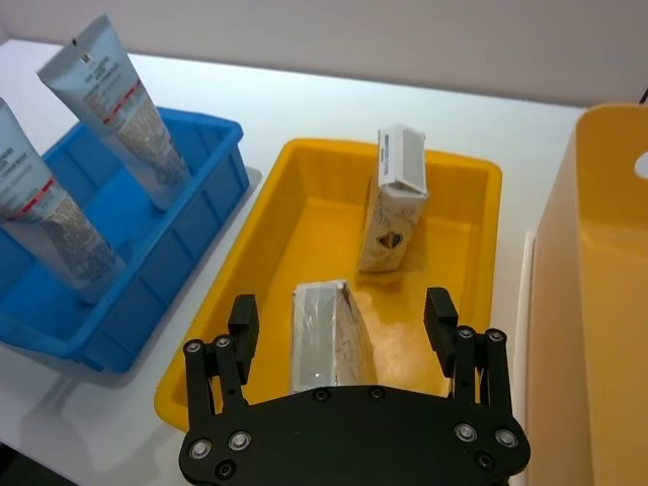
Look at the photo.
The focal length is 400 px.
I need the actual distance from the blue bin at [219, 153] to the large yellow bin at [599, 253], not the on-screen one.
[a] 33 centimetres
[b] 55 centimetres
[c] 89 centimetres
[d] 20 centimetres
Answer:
a
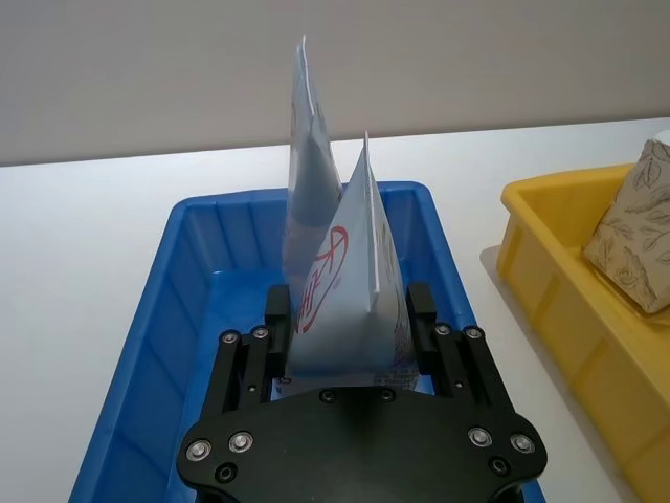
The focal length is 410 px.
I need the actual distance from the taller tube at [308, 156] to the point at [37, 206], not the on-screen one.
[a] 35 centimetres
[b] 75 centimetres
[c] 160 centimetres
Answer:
a
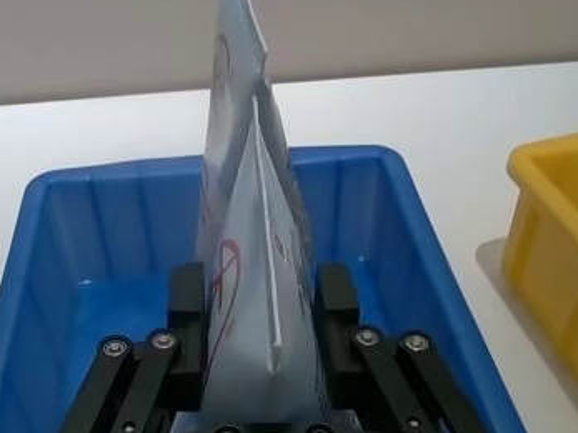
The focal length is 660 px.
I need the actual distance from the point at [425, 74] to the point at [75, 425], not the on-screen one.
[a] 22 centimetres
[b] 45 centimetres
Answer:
b
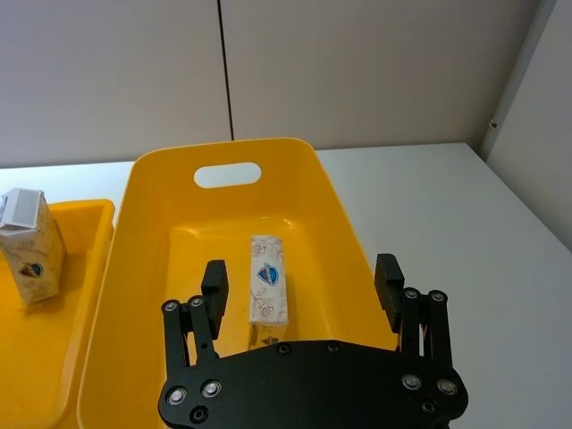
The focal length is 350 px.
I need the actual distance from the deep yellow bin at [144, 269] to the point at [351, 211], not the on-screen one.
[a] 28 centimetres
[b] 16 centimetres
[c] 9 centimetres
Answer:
a
